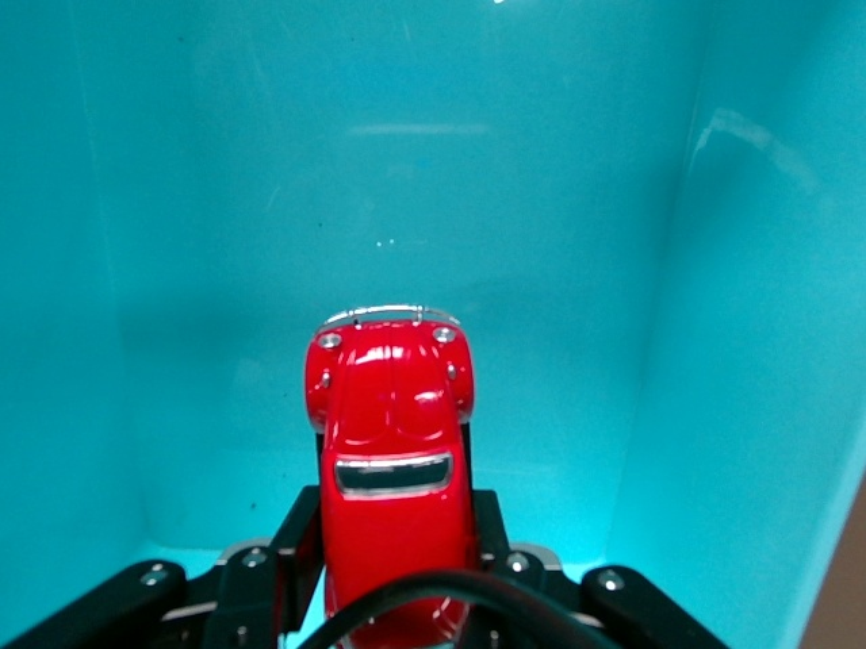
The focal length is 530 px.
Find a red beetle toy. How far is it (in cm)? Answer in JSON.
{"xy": [394, 431], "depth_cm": 12.6}
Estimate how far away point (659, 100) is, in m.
0.185
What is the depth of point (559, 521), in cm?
24.3
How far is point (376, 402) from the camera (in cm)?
12.9
